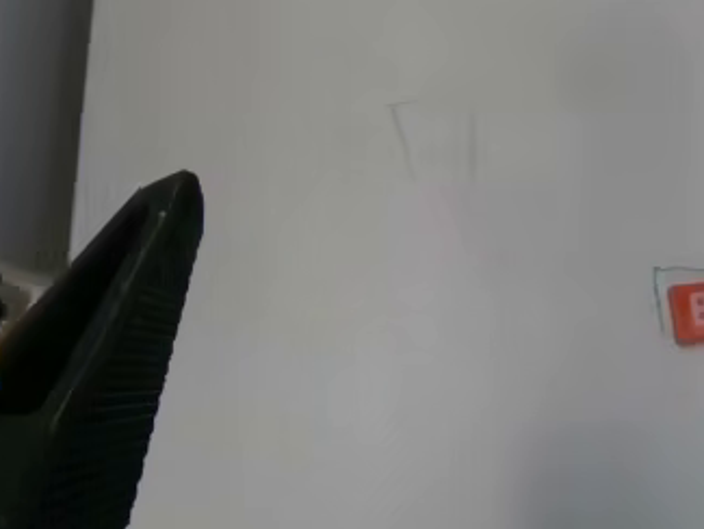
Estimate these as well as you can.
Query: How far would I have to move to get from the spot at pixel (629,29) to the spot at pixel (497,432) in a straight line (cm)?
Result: Roughly 25.5 cm.
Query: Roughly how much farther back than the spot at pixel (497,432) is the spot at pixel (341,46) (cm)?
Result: Roughly 7.8 cm.
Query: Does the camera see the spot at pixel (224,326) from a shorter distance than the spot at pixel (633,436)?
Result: No.
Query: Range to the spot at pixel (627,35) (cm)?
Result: Roughly 41.1 cm.
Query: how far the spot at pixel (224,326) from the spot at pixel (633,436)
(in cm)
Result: Roughly 24.1 cm.
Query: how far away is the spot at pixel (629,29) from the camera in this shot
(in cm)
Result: Roughly 41.2 cm.
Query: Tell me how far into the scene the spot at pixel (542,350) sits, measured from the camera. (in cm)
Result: Roughly 38.4 cm.
